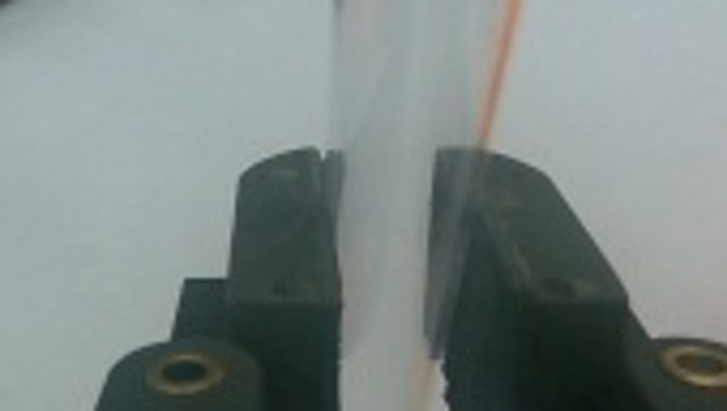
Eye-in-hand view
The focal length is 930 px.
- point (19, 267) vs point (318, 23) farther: point (318, 23)
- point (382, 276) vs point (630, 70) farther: point (630, 70)
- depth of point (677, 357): 0.08 m
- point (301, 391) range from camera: 0.08 m
